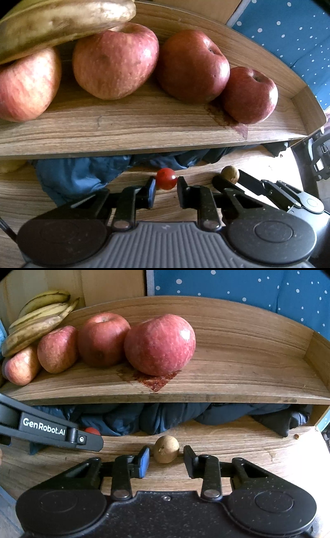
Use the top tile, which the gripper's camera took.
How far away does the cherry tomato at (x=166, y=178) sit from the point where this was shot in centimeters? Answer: 14.0
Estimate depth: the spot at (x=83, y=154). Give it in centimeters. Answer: 9.9
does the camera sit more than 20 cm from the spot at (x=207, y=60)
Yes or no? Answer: No
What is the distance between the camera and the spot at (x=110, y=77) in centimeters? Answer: 8.4
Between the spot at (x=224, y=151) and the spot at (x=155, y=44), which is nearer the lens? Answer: spot at (x=155, y=44)
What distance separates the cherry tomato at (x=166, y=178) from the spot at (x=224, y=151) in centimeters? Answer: 9.1
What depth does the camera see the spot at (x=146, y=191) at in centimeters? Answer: 10.2
